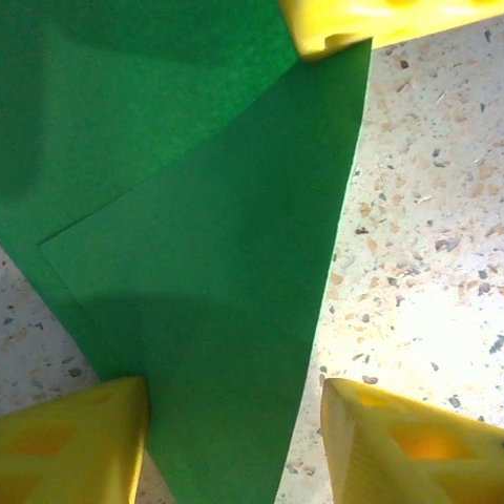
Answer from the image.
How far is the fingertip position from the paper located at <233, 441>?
0.012 meters
